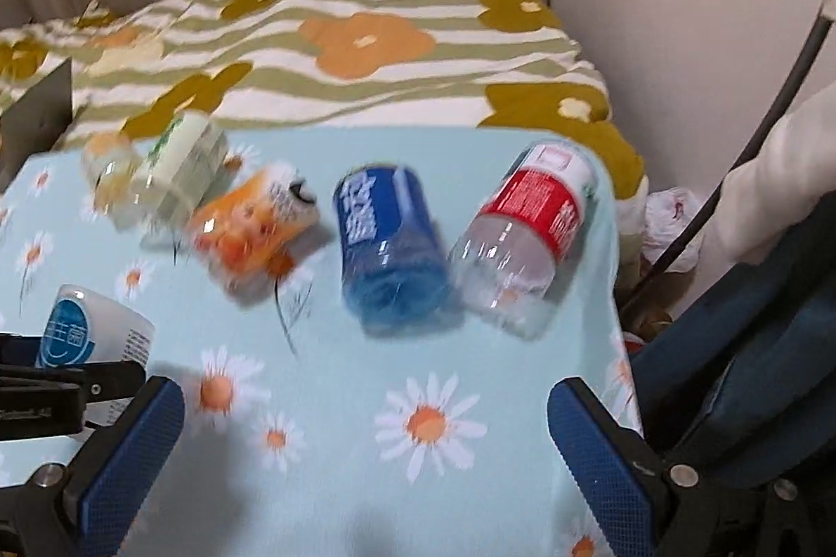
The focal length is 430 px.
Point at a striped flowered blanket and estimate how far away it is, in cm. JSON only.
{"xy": [453, 38], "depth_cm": 81.2}
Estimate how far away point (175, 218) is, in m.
0.32
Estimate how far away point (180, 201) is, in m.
0.32
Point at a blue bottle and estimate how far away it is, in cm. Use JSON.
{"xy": [395, 264], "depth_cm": 23.9}
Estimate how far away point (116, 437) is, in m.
0.08
